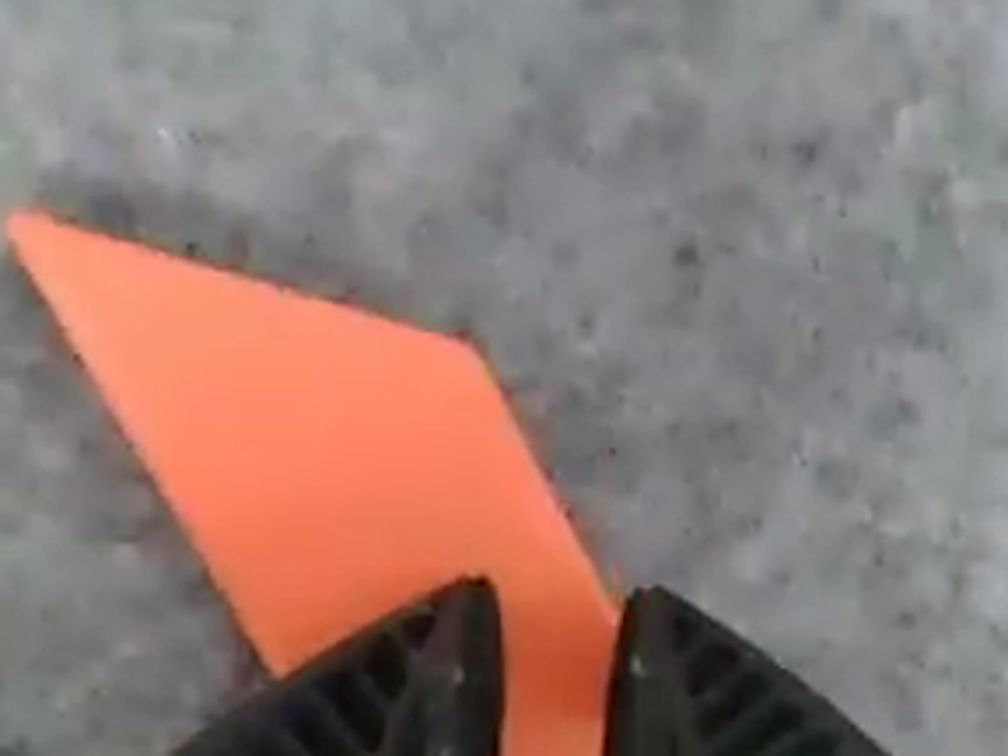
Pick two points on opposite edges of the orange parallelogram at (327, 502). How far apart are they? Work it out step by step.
Real size ≈ 2.8 cm
Edge pixels: (210, 573), (501, 398)
Size in the image = √((501 − 210)² + (573 − 398)²) = 340 px
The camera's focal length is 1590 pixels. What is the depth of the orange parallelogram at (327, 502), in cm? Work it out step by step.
Distance from the camera = focal length × real size ÷ size in the image = 1590 × 2.8 ÷ 340 = 13.1 cm
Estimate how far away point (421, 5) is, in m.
0.133
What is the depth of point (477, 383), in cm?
13.6
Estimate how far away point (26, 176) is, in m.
0.123
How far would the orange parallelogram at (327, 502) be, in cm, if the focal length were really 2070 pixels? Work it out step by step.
Distance from the camera = focal length × real size ÷ size in the image = 2070 × 2.8 ÷ 340 = 17.0 cm
